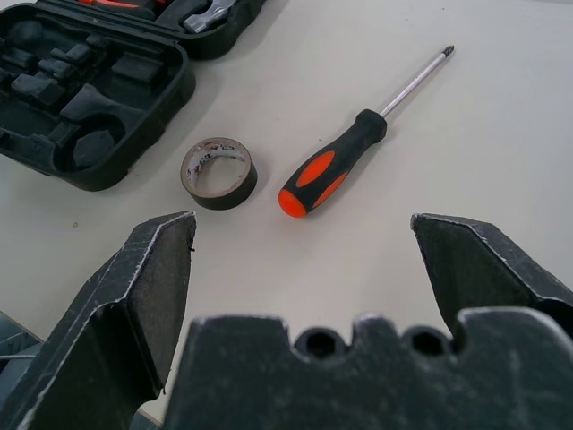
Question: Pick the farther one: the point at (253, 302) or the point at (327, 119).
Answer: The point at (327, 119)

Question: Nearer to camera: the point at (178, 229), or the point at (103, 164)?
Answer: The point at (178, 229)

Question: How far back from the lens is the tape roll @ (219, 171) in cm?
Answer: 25.6 cm

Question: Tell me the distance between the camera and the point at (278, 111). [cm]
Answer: 28.5 cm

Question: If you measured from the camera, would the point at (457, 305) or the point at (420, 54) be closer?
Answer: The point at (457, 305)

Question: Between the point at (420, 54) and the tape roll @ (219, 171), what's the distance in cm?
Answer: 19.1 cm

